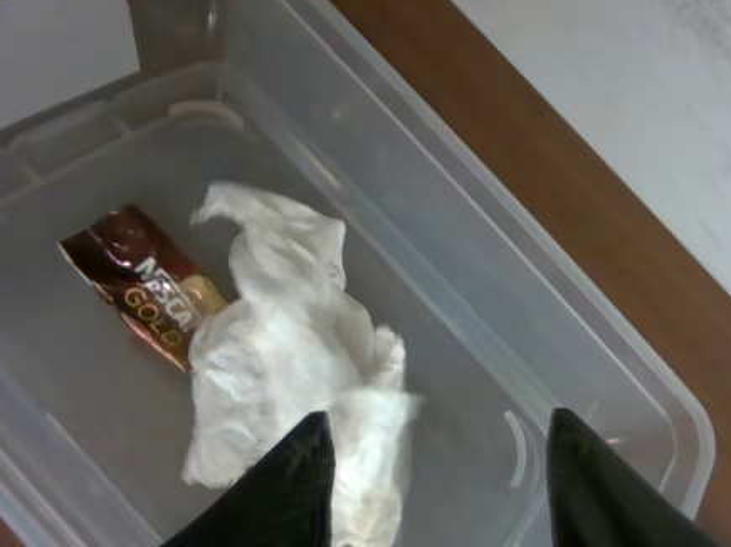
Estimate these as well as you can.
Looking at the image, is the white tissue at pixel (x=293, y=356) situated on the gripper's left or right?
left

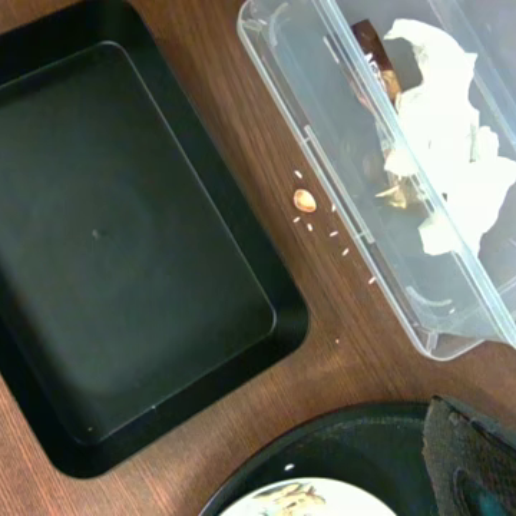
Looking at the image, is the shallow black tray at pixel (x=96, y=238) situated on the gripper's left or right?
left

